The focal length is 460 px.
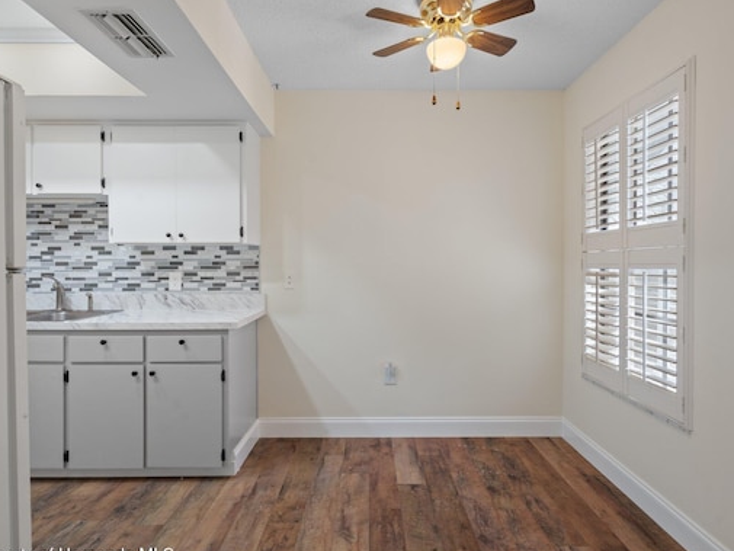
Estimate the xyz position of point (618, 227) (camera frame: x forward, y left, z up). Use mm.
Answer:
(2526, -1400, 267)

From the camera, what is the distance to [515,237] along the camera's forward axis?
333cm

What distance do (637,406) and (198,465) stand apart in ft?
8.03

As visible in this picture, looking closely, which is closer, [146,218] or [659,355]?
[659,355]

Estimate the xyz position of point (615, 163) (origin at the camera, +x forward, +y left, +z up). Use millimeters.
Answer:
(2557, -1401, 631)

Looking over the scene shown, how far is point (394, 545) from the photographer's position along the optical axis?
2059 millimetres

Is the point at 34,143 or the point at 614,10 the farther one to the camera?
the point at 34,143

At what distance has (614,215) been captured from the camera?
259 cm

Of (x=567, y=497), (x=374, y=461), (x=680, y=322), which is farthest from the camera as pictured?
(x=374, y=461)

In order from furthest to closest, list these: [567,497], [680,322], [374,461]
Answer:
[374,461], [567,497], [680,322]

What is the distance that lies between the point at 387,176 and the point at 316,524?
7.38ft

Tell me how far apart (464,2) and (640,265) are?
60.3 inches

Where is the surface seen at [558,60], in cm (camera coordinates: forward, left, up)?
(283, -119, 134)

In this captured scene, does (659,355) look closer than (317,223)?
Yes

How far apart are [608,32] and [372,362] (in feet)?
8.24

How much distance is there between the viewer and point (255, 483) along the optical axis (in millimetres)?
2668

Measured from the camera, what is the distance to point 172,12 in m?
1.74

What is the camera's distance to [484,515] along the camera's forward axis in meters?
2.29

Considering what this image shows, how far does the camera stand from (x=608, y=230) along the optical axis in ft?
8.69

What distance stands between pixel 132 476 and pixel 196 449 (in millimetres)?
424

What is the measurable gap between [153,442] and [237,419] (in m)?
0.48

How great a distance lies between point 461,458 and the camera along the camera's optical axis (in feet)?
9.76

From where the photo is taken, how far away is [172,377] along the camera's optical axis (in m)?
2.67
